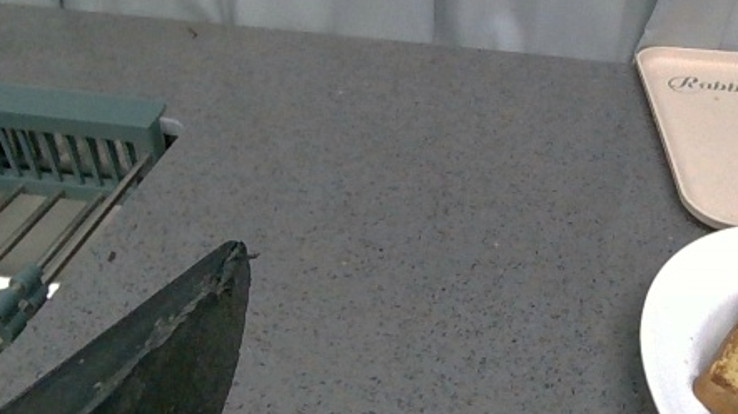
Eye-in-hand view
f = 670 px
Prompt: Is the plate at pixel column 698, row 294 inside 200 millimeters of the manipulator's finger tips? Yes or no?
Response: No.

